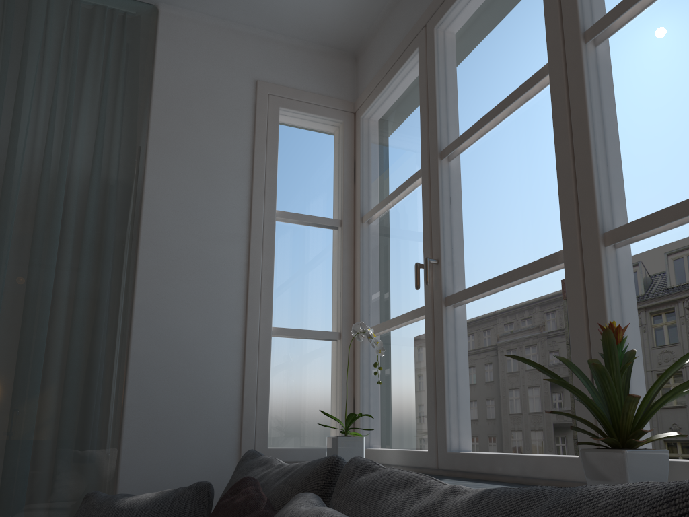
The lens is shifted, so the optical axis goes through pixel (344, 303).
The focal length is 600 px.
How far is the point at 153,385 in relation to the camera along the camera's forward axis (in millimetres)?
2304

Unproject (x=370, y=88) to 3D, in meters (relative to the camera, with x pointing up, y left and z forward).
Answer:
(0.99, -0.12, 2.74)

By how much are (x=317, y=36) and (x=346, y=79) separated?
24cm

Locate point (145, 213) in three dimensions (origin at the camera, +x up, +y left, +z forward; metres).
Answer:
(0.37, 0.81, 2.43)

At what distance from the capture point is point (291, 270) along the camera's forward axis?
30.5 metres

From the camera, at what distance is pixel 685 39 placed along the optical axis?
861 inches

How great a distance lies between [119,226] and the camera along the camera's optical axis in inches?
93.7

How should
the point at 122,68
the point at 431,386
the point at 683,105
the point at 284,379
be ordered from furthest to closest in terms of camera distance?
1. the point at 284,379
2. the point at 683,105
3. the point at 122,68
4. the point at 431,386

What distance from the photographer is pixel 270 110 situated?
2.74m

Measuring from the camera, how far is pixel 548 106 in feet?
81.5

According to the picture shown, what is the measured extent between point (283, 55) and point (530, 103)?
975 inches

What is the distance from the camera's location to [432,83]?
2186mm

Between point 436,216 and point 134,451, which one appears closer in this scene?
point 436,216

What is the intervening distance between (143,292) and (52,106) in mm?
830

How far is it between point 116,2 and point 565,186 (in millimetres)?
2136

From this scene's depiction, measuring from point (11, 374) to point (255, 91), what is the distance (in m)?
1.58

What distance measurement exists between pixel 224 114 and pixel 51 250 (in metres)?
0.94

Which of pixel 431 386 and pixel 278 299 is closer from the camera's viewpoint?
pixel 431 386

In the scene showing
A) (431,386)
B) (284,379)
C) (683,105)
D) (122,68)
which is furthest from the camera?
(284,379)

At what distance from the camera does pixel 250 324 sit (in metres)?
2.49

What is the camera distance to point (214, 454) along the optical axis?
2.34 meters

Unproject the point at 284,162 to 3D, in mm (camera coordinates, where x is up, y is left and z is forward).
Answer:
(7067, 3026, 29902)

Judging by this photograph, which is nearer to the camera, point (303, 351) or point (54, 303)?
point (54, 303)
